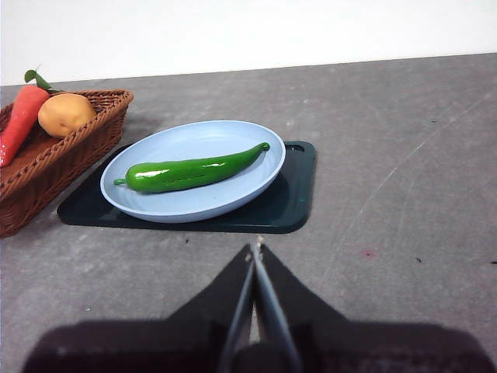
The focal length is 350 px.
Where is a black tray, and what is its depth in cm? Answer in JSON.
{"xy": [292, 201], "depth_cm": 34.2}
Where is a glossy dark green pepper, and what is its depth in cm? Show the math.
Pixel: (189, 171)
Edges: (114, 184), (254, 161)
Size in pixels = √((254 - 114)² + (184 - 161)²) = 142 px
Real size ≈ 15.2 cm
Distance = focal length × real size / size in pixels = 350 × 15.2 / 142 = 37.5 cm
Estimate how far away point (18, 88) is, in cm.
80.7
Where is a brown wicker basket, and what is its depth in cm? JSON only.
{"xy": [47, 167], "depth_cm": 36.7}
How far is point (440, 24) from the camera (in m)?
0.61
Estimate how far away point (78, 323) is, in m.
0.26
